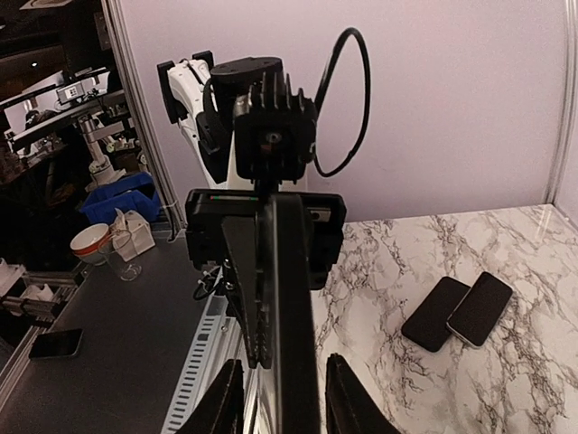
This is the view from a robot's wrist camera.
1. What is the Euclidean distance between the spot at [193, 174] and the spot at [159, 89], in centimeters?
21.9 centimeters
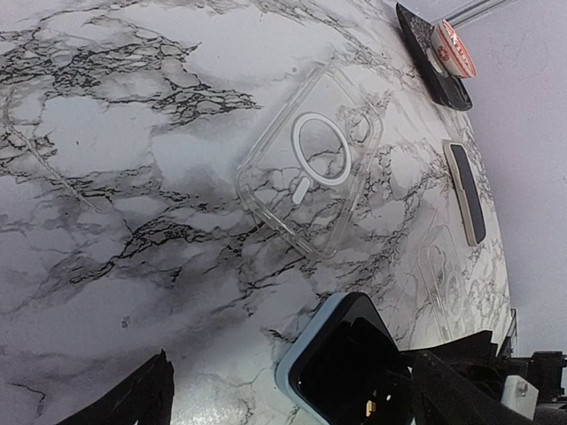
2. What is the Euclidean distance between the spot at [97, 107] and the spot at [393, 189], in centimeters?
23.6 centimeters
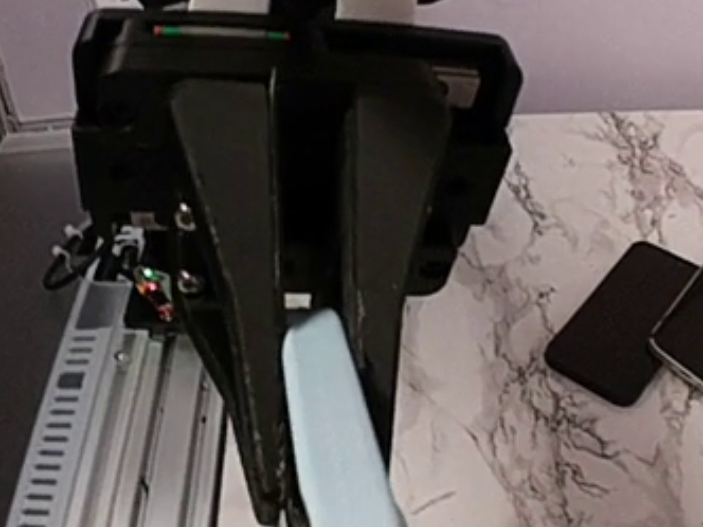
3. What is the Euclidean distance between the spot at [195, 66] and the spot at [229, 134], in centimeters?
1.7 centimeters
